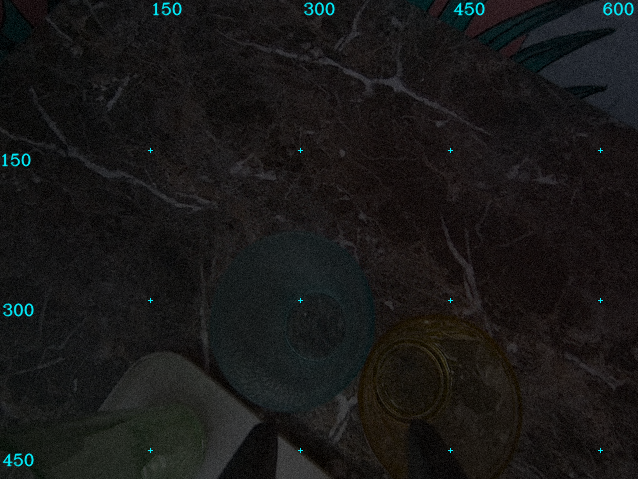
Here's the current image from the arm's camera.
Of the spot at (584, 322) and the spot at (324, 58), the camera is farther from the spot at (324, 58).
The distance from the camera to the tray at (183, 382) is 0.258 metres.
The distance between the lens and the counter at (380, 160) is 0.296 metres.
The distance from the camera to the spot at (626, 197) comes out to 0.265 metres.
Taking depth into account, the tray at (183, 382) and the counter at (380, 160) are 0.243 metres apart.
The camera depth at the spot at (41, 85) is 0.354 metres.
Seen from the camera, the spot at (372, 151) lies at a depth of 0.299 metres.
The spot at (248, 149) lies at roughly 0.312 metres from the camera.
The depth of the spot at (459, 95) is 0.306 metres.
